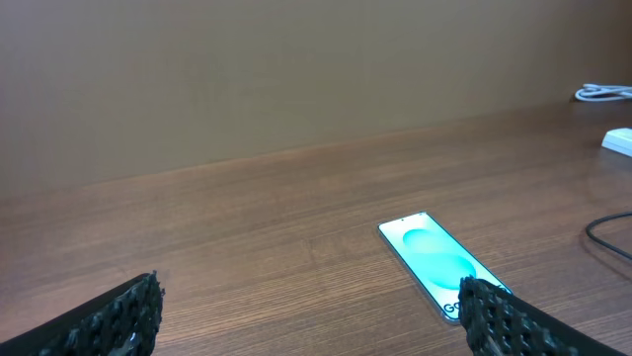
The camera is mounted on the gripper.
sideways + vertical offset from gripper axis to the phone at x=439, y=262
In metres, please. right by 0.127 m / down by 0.150 m
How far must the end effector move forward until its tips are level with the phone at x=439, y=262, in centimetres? 18.8 cm
